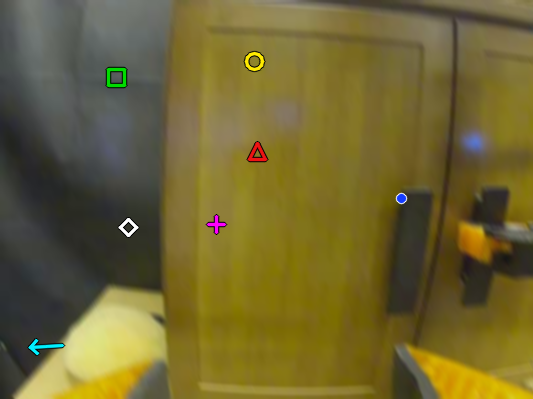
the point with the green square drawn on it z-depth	87.4 centimetres.
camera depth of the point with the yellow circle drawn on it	38.6 centimetres.
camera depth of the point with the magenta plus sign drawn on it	42.9 centimetres.
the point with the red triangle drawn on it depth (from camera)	40.9 centimetres.
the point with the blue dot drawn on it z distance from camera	42.6 centimetres.
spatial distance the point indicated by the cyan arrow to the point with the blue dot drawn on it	104.8 centimetres.
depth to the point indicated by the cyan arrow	95.7 centimetres.
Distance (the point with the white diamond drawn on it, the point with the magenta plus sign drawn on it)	58.6 centimetres.
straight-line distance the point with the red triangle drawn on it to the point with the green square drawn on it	62.4 centimetres.
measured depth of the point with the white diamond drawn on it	94.7 centimetres.
